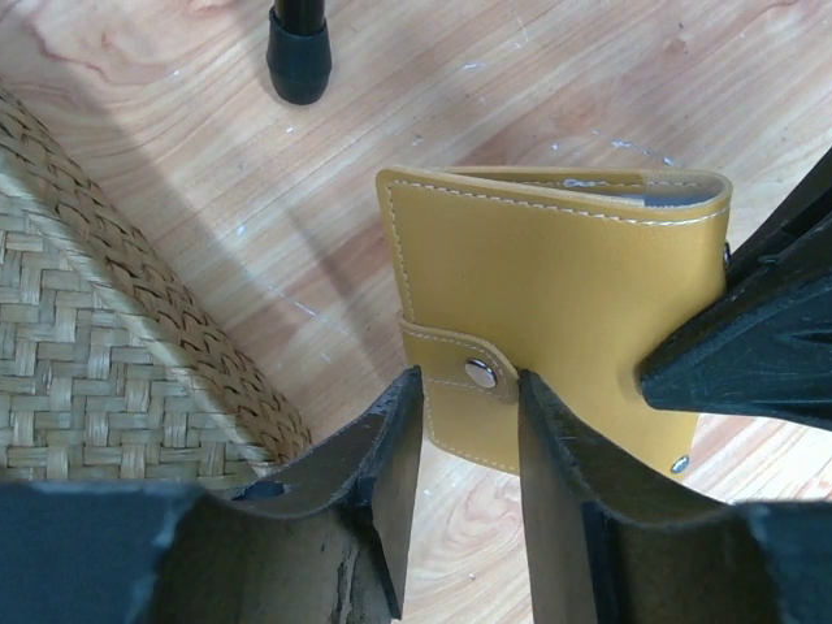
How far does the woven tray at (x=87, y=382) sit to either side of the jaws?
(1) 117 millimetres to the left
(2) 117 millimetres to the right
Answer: 1
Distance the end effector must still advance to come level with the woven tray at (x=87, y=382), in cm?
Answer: 1.0 centimetres.
